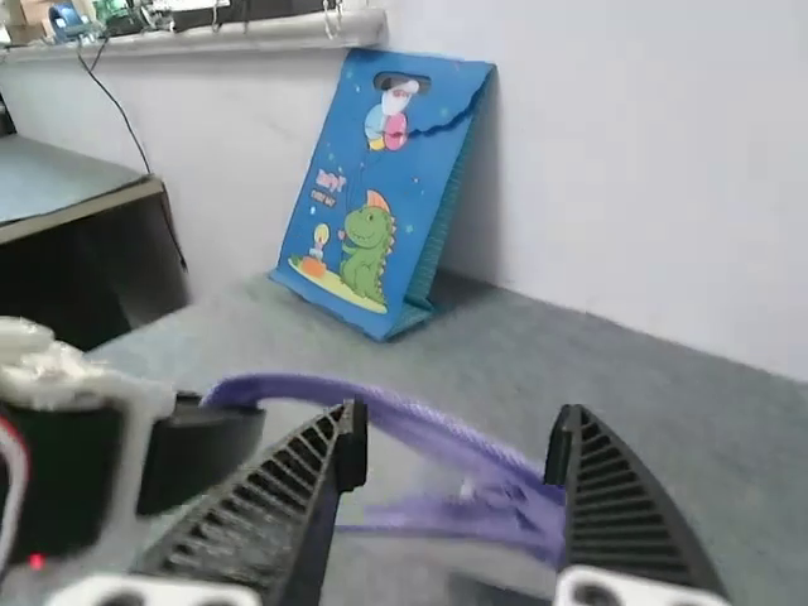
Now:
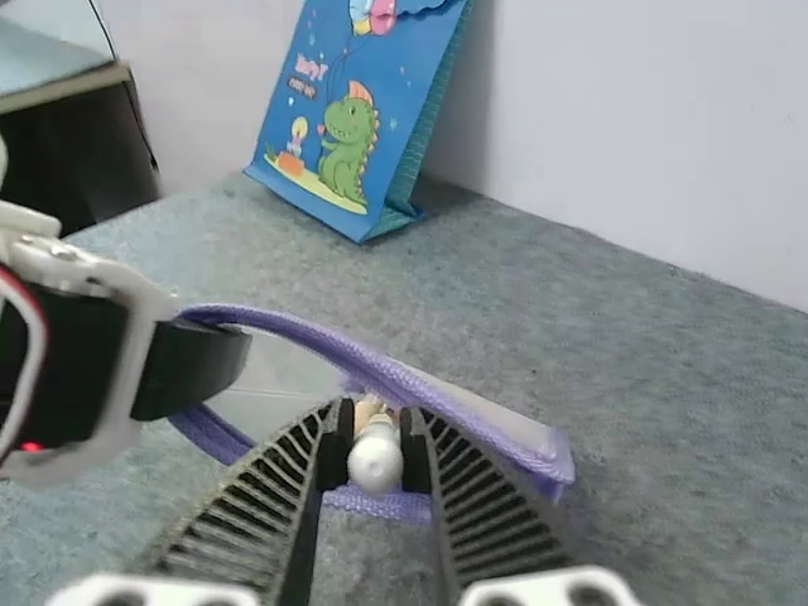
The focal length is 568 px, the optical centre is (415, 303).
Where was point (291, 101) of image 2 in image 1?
[312, 210]
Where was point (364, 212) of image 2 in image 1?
[384, 311]
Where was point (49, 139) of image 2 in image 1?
[87, 249]
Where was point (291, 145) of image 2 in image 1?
[313, 250]
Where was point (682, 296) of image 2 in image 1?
[694, 377]
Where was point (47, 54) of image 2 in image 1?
[85, 173]
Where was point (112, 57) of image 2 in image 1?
[147, 173]
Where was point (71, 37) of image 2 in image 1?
[108, 156]
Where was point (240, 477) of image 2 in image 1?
on the gripper
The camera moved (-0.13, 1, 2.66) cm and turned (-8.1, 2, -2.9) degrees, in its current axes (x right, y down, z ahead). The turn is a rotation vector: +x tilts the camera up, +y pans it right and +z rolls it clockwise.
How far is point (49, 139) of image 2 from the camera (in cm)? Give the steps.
Match in image 1: (87, 249)
Lens distortion: small
With the camera's turn undone = (87, 249) rotated by (8.1, -2, 2.9) degrees = (56, 146)
Parallax in x = 56 - 49 = 7 px, too small to triangulate
Depth by eye ≈ 122.5 cm
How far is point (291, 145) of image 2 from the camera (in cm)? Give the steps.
Match in image 1: (313, 250)
Lens distortion: small
With the camera's turn undone = (313, 250) rotated by (8.1, -2, 2.9) degrees = (295, 161)
Parallax in y = 161 - 145 = 16 px
Pixels from centre = 161 - 303 = -142 px
Depth = (focal length · move down - pixels from centre · move ahead) / parallax = (568 · 1 - (-142) · 2.66) / 16 = (568 - (-377.72)) / 16 = 945.72 / 16 = 59.1 cm
